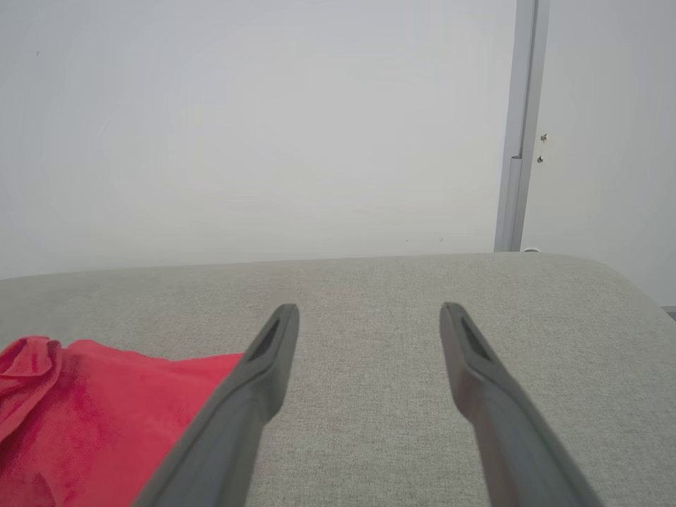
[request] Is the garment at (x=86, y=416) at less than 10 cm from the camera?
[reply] no
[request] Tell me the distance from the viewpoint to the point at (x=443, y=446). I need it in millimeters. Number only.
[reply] 236
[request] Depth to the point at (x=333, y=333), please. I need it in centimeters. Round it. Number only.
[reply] 35
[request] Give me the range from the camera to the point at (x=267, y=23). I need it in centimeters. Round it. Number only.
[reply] 54
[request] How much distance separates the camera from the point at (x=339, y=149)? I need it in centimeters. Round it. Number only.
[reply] 62
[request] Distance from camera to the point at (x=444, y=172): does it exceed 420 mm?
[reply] yes
